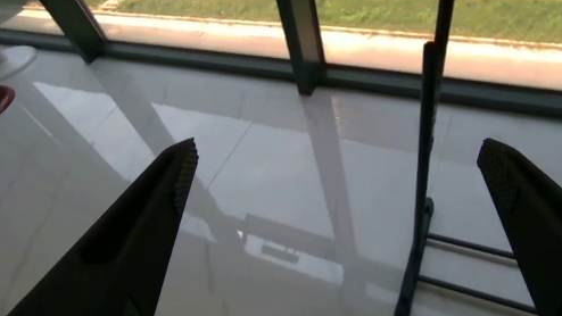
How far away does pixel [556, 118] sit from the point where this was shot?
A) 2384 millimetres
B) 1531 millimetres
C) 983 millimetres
C

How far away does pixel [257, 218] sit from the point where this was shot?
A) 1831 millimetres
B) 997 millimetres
B

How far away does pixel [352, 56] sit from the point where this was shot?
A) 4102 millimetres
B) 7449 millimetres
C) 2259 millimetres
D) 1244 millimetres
D

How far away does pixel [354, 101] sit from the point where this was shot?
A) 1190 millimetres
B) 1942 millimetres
A

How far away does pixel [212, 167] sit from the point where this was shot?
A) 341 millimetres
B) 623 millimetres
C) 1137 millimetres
C

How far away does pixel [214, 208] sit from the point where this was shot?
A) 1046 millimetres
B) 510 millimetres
A

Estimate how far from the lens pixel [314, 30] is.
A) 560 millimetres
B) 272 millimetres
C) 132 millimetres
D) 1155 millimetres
D

